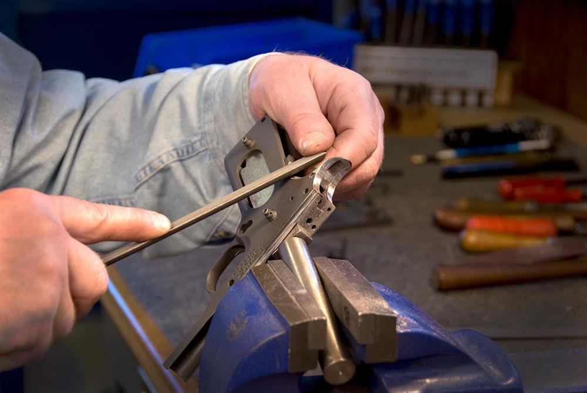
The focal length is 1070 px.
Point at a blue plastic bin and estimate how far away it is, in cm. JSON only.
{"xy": [246, 44], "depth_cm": 140.6}
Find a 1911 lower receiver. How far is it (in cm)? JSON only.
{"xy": [262, 221], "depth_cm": 77.2}
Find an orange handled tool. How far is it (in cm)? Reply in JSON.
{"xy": [514, 225], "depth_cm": 113.8}
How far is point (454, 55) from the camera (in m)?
1.631
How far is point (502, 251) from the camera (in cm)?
110.2
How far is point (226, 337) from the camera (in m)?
0.693
